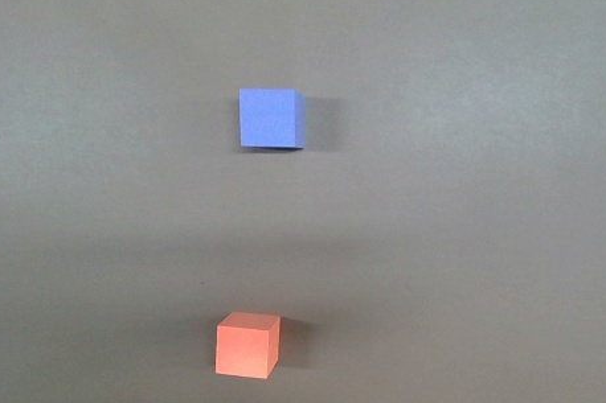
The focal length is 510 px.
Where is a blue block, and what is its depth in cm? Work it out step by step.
Pixel: (270, 111)
Opposite edges: (240, 118), (303, 118)
Span in the image = 303 - 240 = 63 px
True span: about 6.8 cm
Distance from the camera = focal length * true span / span in the image = 510 * 6.8 / 63 = 55.0 cm
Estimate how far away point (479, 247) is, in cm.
62.3
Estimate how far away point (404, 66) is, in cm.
58.7
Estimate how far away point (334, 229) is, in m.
0.626
